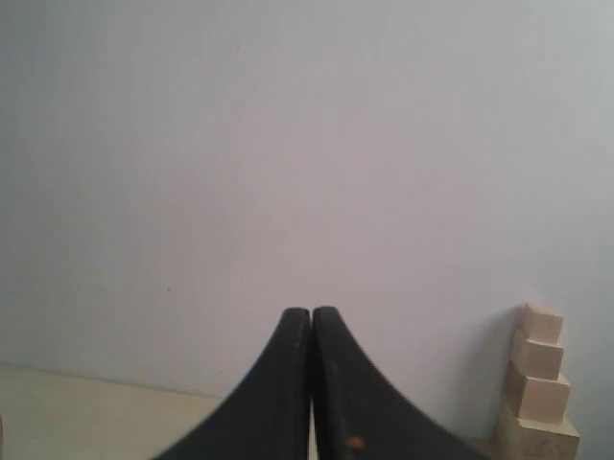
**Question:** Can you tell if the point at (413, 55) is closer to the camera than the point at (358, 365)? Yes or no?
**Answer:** No

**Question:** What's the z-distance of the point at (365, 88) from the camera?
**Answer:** Approximately 608 millimeters

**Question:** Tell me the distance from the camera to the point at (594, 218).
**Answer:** Approximately 620 millimeters

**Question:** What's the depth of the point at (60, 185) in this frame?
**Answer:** Approximately 671 millimeters

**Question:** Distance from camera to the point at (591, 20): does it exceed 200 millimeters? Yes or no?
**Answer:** Yes

